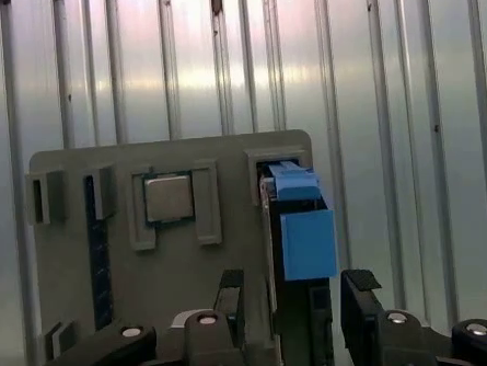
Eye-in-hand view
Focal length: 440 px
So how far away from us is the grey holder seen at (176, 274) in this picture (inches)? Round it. 12 in
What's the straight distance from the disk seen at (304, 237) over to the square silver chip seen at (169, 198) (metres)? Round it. 0.16 m
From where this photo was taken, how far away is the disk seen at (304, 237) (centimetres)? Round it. 17 cm
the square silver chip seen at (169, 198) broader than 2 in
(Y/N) N
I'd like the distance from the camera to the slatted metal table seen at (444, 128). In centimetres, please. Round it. 34 cm
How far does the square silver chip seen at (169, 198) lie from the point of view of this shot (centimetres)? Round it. 31 cm
